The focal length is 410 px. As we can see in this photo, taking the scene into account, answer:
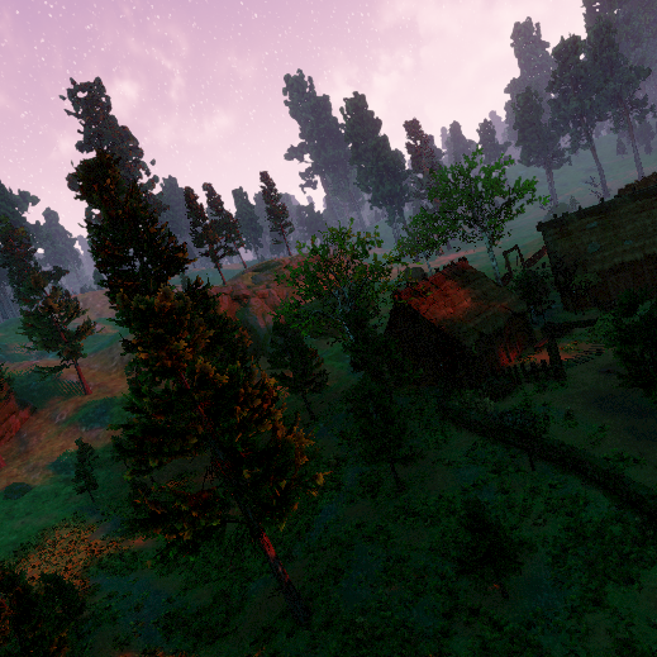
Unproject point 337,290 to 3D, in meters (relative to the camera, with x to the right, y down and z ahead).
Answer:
(0.66, -3.06, 32.73)

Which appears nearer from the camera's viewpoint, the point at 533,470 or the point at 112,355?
the point at 533,470

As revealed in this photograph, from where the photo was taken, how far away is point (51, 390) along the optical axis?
178 feet

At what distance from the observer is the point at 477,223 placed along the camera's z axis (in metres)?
46.8

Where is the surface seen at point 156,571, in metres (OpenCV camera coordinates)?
(-10.41, 14.66, 24.07)

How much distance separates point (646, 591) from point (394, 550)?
841cm

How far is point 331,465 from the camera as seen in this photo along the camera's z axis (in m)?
26.5

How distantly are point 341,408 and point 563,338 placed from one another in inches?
715

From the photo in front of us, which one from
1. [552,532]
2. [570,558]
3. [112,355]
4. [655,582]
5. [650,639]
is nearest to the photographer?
[650,639]

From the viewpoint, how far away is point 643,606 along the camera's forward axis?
1197 cm

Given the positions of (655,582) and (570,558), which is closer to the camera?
(655,582)

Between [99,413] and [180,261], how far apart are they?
3160 cm

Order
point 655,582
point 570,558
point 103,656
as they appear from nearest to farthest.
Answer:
point 655,582, point 570,558, point 103,656

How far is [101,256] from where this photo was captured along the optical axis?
23.7 meters

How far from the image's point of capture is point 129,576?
24085 millimetres

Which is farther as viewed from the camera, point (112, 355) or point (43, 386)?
point (112, 355)

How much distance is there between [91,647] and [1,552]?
17.0 meters

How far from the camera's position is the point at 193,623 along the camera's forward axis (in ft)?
60.6

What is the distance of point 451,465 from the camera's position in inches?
842

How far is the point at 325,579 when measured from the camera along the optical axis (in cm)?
1732

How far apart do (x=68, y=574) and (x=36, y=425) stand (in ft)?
97.0

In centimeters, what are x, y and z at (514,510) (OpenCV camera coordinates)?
(769, 757, 1713)

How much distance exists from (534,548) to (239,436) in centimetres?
1148
